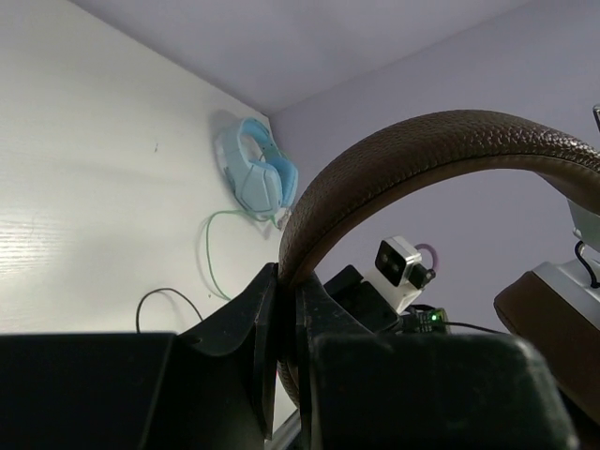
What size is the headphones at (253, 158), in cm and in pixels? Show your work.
Actual size ≈ 18.6 cm
Edge pixels: (236, 123), (279, 209)
Apparent size = sqrt((279 - 236)^2 + (209 - 123)^2) = 96 px
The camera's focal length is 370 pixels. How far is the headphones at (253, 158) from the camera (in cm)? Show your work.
Depth = focal length * actual size / apparent size = 370 * 18.6 / 96 = 71.7 cm
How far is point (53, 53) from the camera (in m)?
0.44
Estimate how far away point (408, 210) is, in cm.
86.8
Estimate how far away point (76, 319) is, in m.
0.39
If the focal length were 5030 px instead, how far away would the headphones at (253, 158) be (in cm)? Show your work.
Depth = focal length * actual size / apparent size = 5030 * 18.6 / 96 = 974.6 cm
